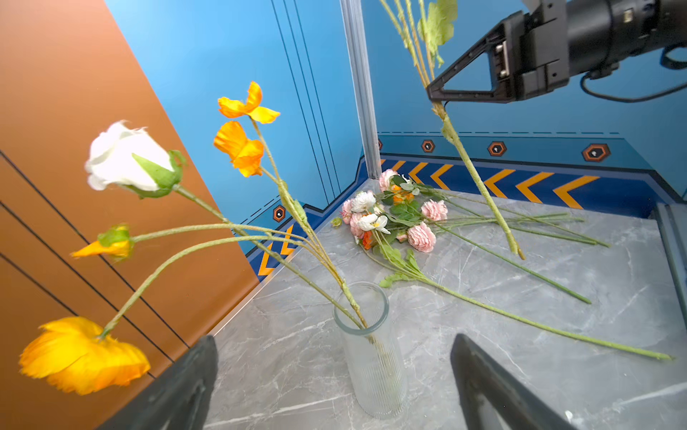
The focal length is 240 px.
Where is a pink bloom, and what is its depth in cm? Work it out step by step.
Position in the image: (420, 236)
Edge pixels: (412, 227), (431, 250)
Apparent span = √((431 − 412)² + (250 − 227)²) = 30 px
Actual span ≈ 6.9 cm
Distance = focal length × actual span ÷ apparent span = 240 × 6.9 ÷ 30 = 55.2 cm
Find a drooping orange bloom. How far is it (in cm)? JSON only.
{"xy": [84, 363], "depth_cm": 15.2}
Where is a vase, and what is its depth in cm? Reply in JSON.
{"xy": [370, 345], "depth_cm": 27.0}
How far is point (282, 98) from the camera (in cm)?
62.3
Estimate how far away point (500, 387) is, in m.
0.07
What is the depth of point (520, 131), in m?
0.63
